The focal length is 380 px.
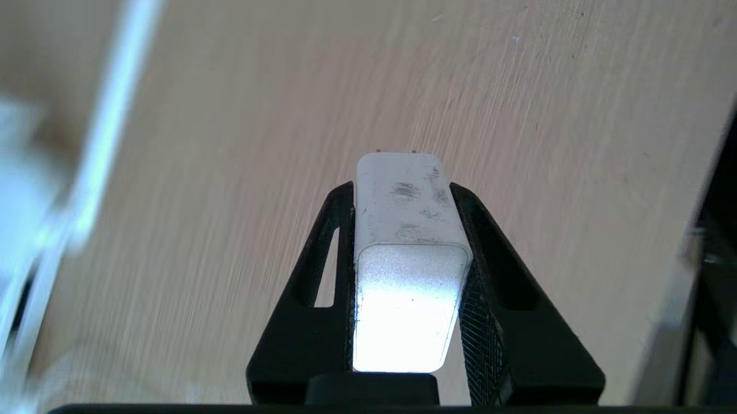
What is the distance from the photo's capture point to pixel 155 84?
0.909 ft

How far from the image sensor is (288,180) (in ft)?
0.94

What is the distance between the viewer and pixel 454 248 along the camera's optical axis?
0.09m

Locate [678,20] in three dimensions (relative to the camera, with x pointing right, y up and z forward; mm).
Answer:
(246, 151, 291)

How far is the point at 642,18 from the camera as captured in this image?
0.29 meters

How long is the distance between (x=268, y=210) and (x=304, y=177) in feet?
0.12

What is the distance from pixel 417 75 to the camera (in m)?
0.28

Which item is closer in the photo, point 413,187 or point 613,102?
point 413,187

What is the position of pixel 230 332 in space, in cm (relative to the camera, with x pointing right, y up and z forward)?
(-10.8, -9.4, 29.0)

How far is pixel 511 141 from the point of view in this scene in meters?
0.29

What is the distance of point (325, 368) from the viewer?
69mm

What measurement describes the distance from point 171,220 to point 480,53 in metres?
0.27

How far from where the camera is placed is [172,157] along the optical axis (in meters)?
0.28

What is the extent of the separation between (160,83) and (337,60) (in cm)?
13.4

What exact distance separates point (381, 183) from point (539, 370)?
0.219 feet

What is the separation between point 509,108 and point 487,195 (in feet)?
0.23

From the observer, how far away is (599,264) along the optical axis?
30.0 cm

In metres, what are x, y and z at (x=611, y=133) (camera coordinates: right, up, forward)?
(0.194, 0.062, 0.293)

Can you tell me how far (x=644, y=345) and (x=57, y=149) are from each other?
489 millimetres

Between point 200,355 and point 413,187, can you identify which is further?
point 200,355

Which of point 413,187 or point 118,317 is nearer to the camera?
point 413,187
